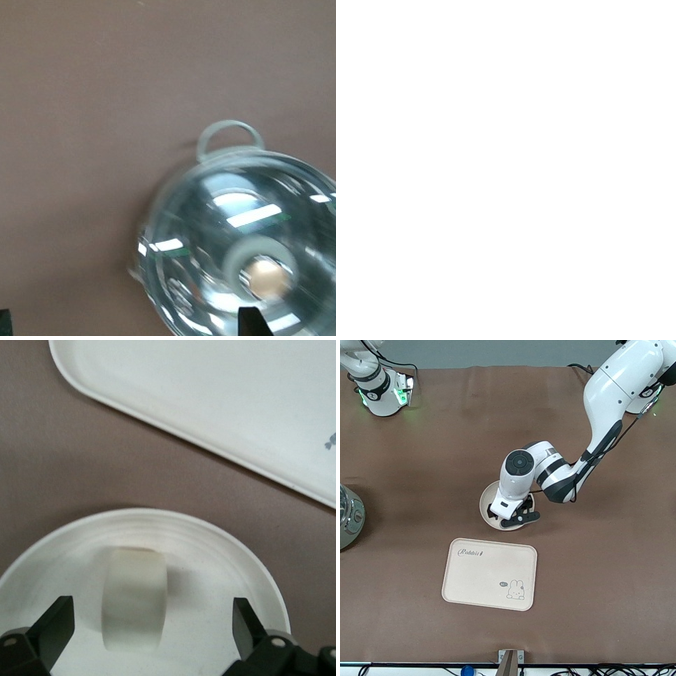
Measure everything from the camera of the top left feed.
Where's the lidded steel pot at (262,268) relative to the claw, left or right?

Confirmed: right.

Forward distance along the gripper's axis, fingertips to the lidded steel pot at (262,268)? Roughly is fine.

About 21 cm along the axis.

